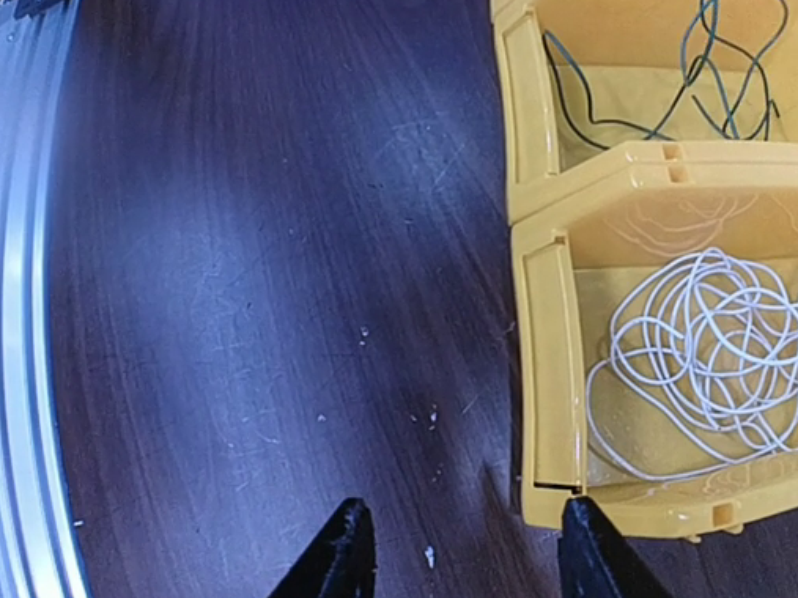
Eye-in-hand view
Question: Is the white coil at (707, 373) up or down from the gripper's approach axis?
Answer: down

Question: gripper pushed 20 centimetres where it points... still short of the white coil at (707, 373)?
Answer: no

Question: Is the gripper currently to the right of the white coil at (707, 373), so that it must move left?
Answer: no

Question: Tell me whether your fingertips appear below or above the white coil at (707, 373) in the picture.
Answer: below

